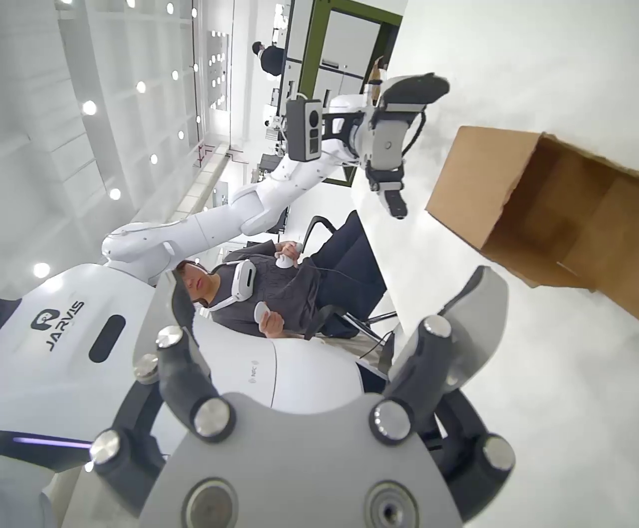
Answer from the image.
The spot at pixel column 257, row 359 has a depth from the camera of 43 cm.
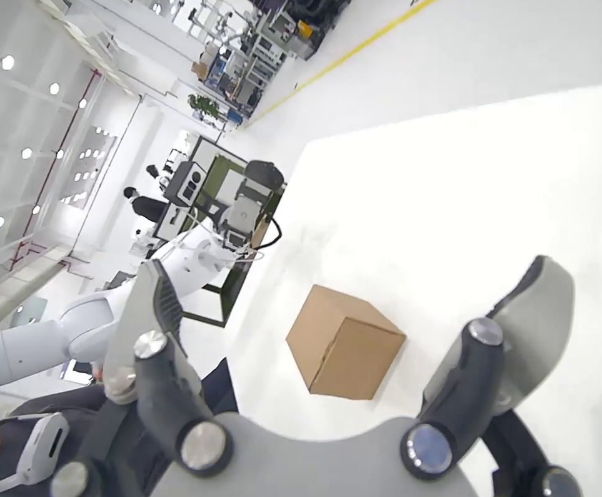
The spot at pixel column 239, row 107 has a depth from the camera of 585 cm.
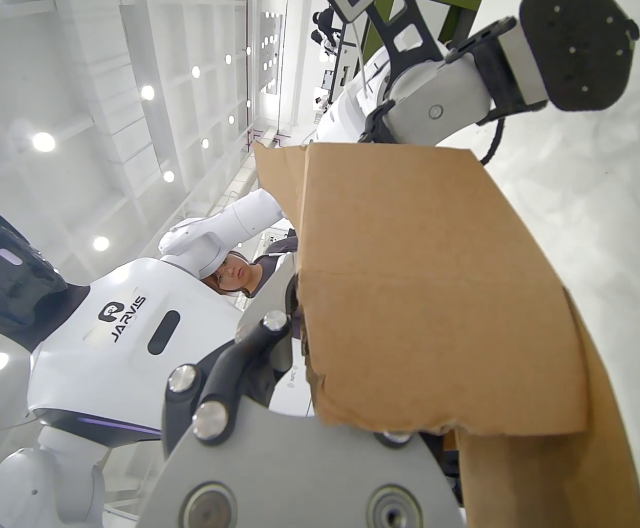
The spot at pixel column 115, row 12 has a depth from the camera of 295 cm.
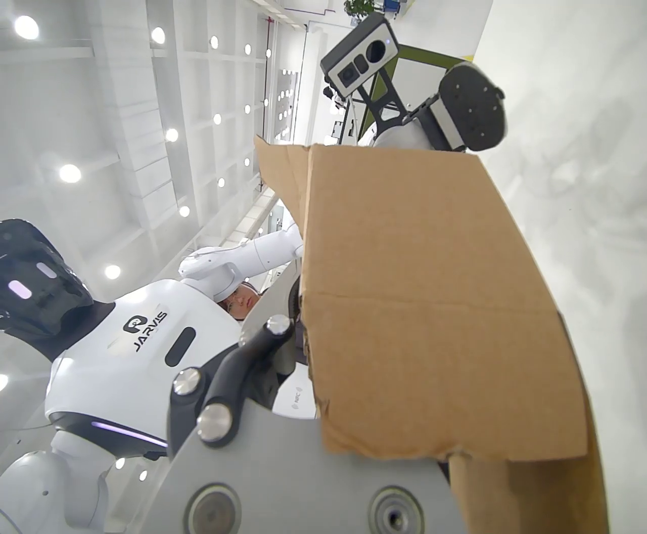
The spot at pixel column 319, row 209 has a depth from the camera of 9 cm.
